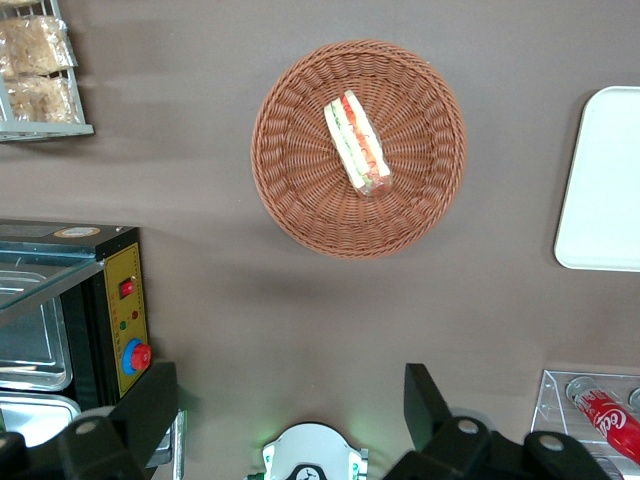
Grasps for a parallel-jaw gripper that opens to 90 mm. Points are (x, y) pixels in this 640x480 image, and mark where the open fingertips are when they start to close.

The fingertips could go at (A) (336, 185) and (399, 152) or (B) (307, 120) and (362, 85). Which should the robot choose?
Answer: A

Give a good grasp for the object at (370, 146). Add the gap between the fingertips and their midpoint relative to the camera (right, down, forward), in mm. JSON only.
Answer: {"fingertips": [[340, 174], [389, 148]], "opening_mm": 70, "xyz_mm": [53, -106, 491]}

